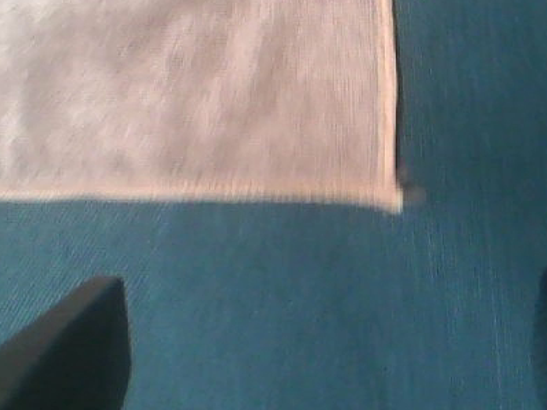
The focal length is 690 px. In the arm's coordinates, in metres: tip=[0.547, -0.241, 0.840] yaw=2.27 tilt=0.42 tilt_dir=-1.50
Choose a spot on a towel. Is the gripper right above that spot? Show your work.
Towel: at (135, 18)
Where the gripper would land: (426, 210)
Gap right in the image ~ -0.106 m
Gap up in the image ~ 0.059 m
Image right, in the arm's axes = (cos(yaw), sin(yaw)) = (cos(2.27), sin(2.27)) = (-0.644, 0.765)
Image up, in the arm's axes = (-sin(yaw), cos(yaw)) = (-0.765, -0.644)
Move = gap right * image right + gap up * image up = -0.106 * (-0.644, 0.765) + 0.059 * (-0.765, -0.644) = (0.023, -0.119) m
New position = tip + move = (0.547, -0.241) + (0.023, -0.119) = (0.570, -0.360) m
Length of the move = sqrt(0.023**2 + (-0.119)**2) = 0.121 m
Lined up (within 0.02 m)? 0.121 >= 0.02, so no
